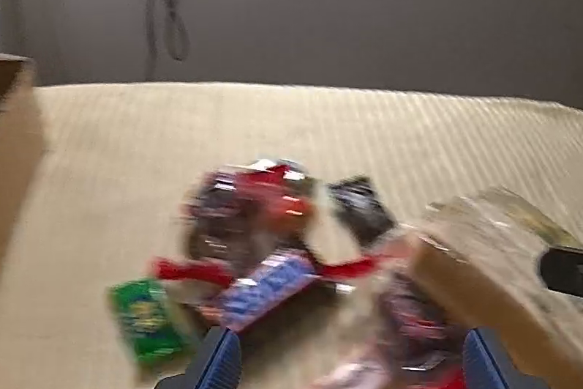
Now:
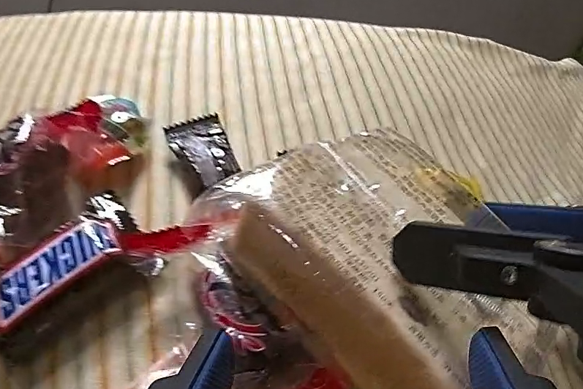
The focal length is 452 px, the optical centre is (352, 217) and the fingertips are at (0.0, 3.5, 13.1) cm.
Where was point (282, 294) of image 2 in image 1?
[452, 301]
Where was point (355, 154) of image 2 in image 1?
[485, 204]
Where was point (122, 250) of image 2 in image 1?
[319, 276]
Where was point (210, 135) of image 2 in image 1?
[364, 192]
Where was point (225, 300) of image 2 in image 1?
[408, 307]
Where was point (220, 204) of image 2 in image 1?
[398, 240]
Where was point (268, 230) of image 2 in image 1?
[444, 255]
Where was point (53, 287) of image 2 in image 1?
[272, 303]
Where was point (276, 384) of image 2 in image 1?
[447, 365]
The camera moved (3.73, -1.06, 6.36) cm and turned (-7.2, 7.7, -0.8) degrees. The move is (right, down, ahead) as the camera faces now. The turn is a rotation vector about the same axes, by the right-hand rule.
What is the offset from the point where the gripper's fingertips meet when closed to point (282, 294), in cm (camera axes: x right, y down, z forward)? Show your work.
Same point in image 1: (452, 301)
Lens distortion: small
Without the rotation = (452, 301) rotated by (7.2, -7.7, 0.8) degrees = (388, 243)
Disparity in x = 388 - 282 = 106 px
Pixels from centre = 388 - 352 = 36 px
Depth = (focal length * move right - pixels from centre * move ahead) / disparity = (452 * 3.73 - 36 * 6.36) / 106 = (1685.96 - 228.96) / 106 = 1457 / 106 = 13.7 cm
Right of the camera = (x - centre x) * depth / focal length = (282 - 352) * 13.7 / 452 = -2.1 cm
Down from the camera = (y - centre y) * depth / focal length = (294 - 217) * 13.7 / 452 = 2.3 cm
From the fingertips = (right, down, depth) - fingertips = (-2.1, 2.3, 13.7) - (0.0, 3.5, 13.1) = (-2.1, -1.2, 0.6) cm
Between the fingers? maybe
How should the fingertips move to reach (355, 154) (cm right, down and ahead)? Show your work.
Same point in image 1: (485, 204)
Lens distortion: too large to triangulate
Depth ~ 15.6 cm
Right of the camera = (x - centre x) * depth / focal length = (355 - 352) * 15.6 / 452 = 0.1 cm
Down from the camera = (y - centre y) * depth / focal length = (154 - 217) * 15.6 / 452 = -2.2 cm
From the fingertips = (right, down, depth) - fingertips = (0.1, -2.2, 15.6) - (0.0, 3.5, 13.1) = (0.1, -5.7, 2.5) cm
Between the fingers? no
